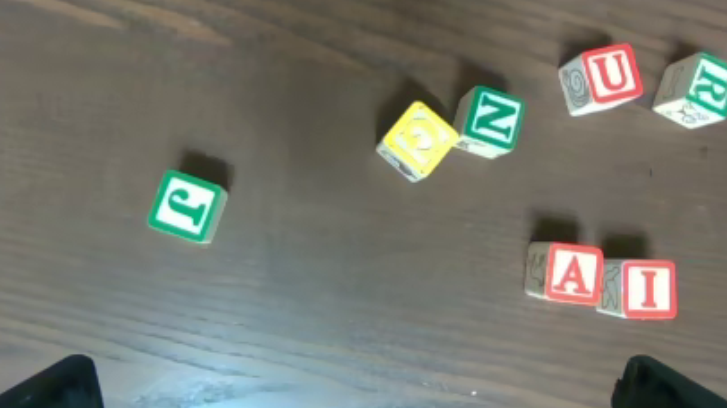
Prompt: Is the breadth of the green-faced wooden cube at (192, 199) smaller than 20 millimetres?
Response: nope

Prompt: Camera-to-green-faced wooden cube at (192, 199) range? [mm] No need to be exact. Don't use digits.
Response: two hundred ninety millimetres

